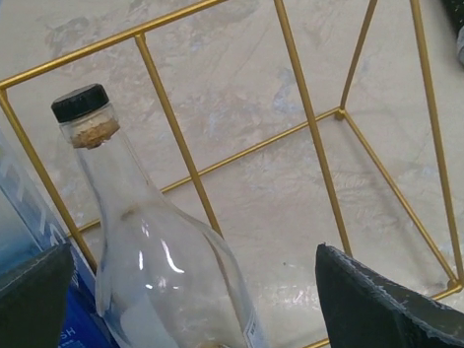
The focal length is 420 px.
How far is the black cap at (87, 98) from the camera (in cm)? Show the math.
True size ≈ 2.7 cm
Endpoints: (54, 113), (105, 91)
Size in pixels = √((105 - 54)² + (113 - 91)²) = 56 px
Distance from the camera = focal length · true size / size in pixels = 420 · 2.7 / 56 = 20.2 cm
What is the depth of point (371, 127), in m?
0.432
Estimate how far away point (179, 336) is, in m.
0.262
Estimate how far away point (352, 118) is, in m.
0.437
